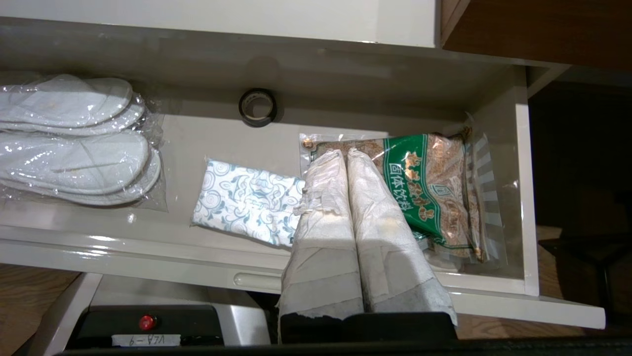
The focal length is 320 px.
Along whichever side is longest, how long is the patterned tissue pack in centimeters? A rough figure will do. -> That's around 15 centimetres.
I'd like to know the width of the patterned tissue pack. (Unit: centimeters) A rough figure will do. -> roughly 10 centimetres
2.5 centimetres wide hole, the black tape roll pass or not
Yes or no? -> No
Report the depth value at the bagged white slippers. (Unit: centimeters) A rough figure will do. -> About 50 centimetres.
